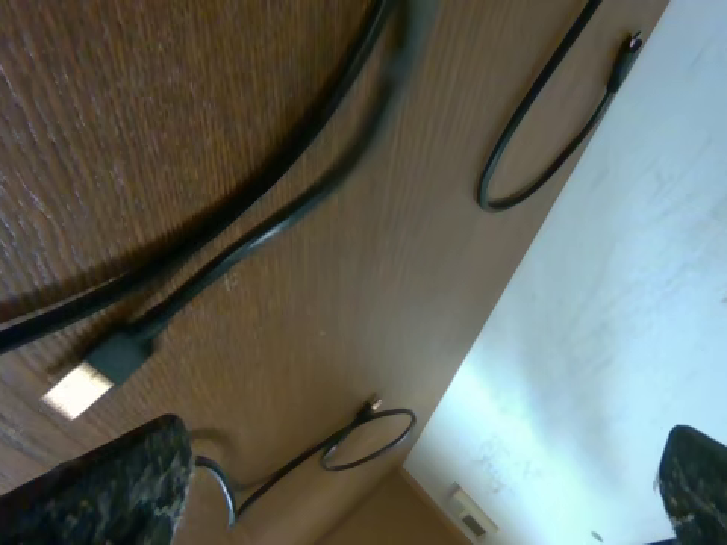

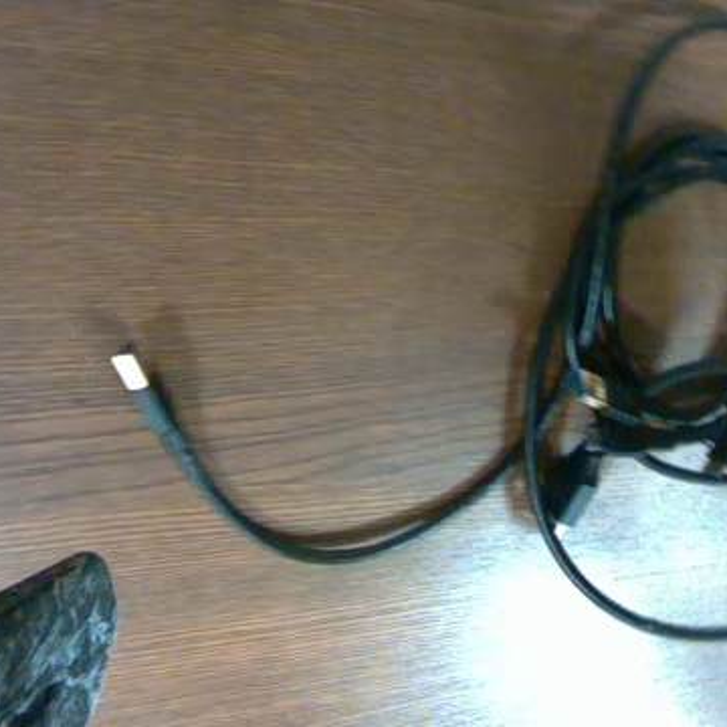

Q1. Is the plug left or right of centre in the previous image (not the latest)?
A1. left

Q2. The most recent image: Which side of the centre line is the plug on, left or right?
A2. right

